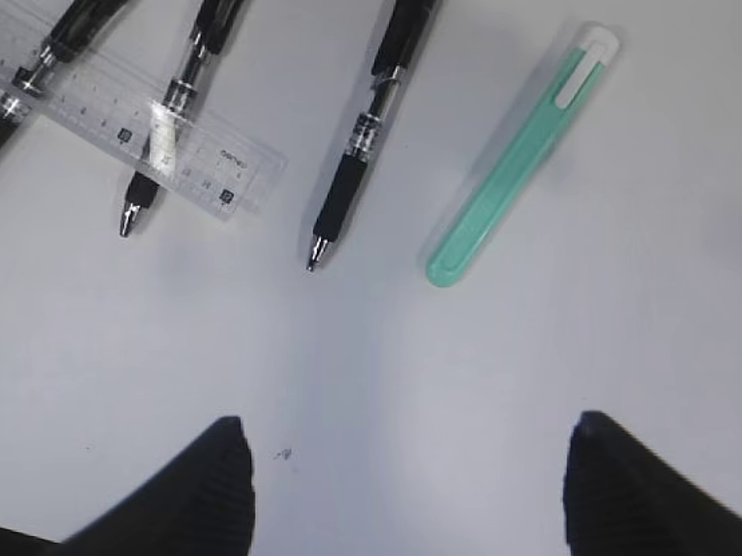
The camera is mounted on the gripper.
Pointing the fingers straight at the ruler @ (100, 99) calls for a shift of 12.7 centimetres to the left and 3.2 centimetres up.
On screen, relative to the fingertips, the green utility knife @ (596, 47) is higher.
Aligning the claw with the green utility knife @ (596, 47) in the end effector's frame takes 8.4 centimetres to the right and 5.4 centimetres up.
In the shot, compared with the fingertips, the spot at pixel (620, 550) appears lower.
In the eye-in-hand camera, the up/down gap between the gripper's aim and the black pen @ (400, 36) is 5.8 centimetres up.
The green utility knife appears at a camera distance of 27.3 centimetres.
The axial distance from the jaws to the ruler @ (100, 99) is 20.0 centimetres.
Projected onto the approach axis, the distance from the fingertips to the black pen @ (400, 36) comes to 19.8 centimetres.
